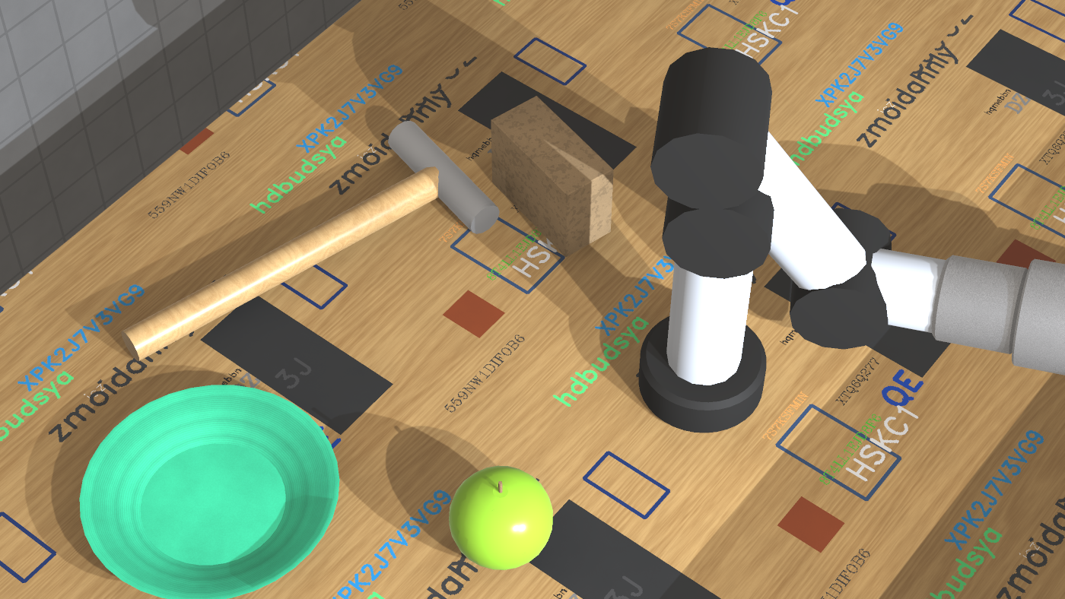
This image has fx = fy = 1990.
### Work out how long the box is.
0.12 metres

